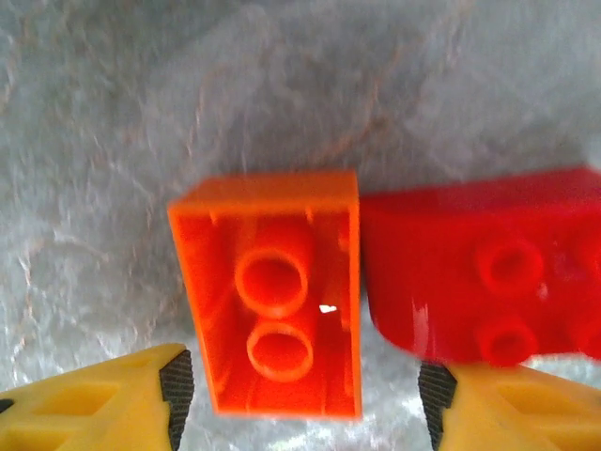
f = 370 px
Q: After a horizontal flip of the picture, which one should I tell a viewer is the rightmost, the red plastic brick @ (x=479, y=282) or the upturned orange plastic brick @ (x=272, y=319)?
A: the upturned orange plastic brick
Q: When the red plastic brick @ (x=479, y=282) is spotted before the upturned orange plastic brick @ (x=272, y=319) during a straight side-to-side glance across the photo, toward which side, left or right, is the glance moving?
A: left
